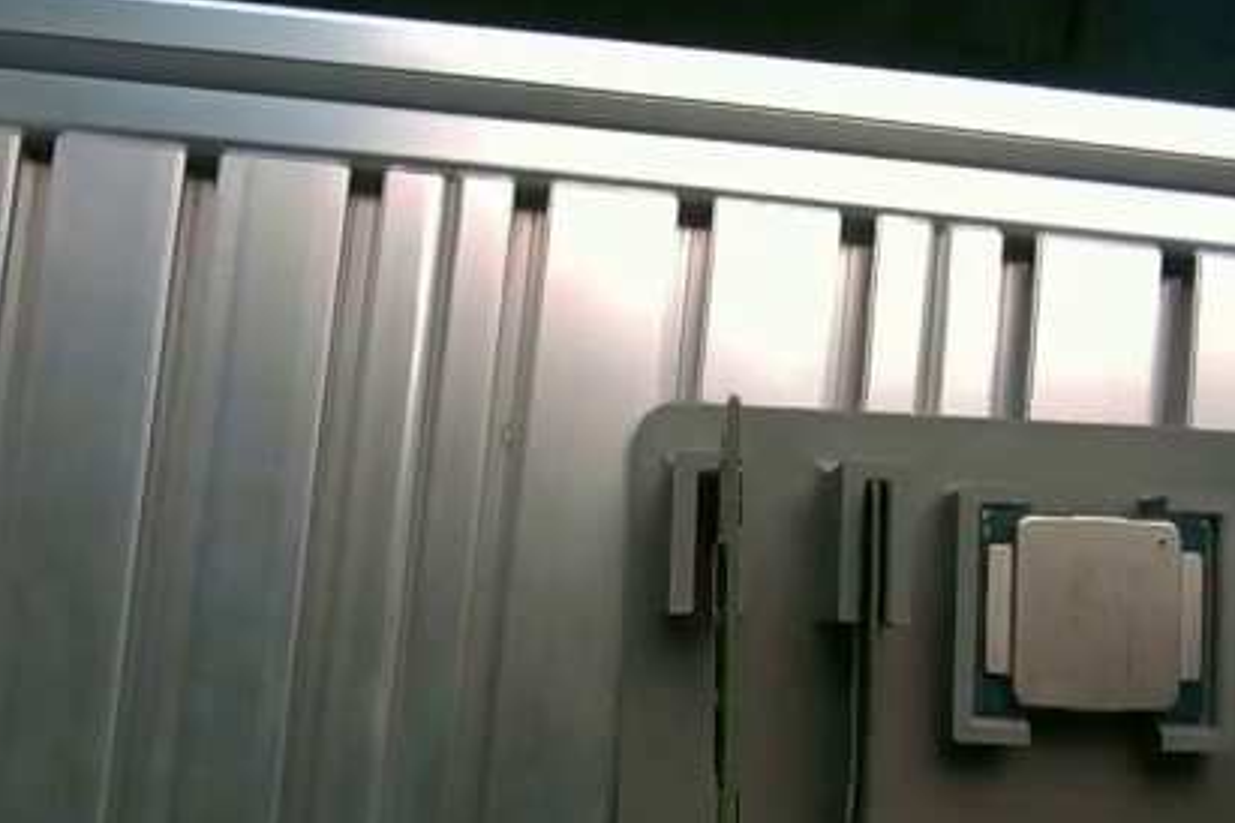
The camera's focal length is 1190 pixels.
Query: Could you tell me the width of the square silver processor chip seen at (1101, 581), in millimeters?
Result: about 38 mm
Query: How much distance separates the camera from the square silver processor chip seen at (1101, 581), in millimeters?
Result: about 261 mm
